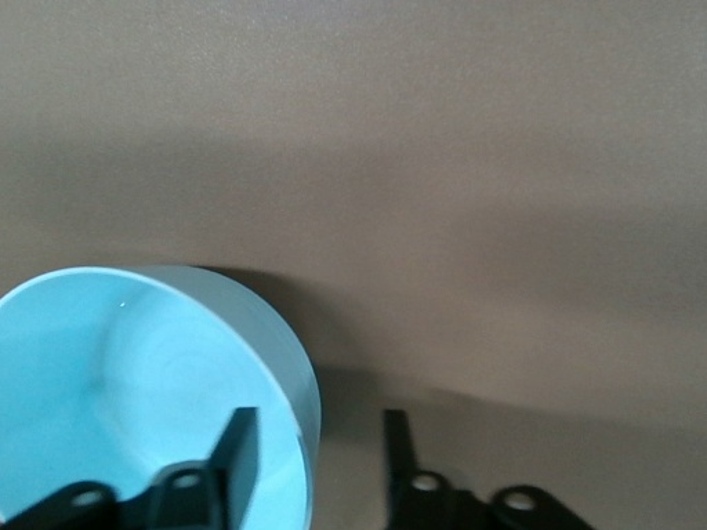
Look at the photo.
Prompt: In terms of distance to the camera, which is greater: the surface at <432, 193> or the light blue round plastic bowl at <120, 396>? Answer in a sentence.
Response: The farther one is the light blue round plastic bowl at <120, 396>.

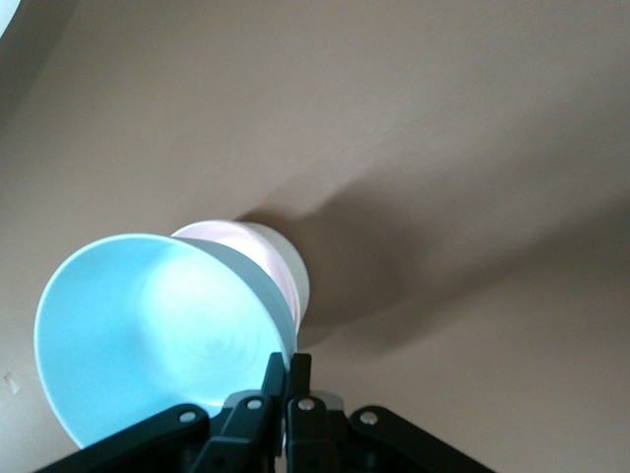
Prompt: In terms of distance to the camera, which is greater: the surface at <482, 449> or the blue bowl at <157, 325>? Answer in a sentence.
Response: The farther one is the surface at <482, 449>.

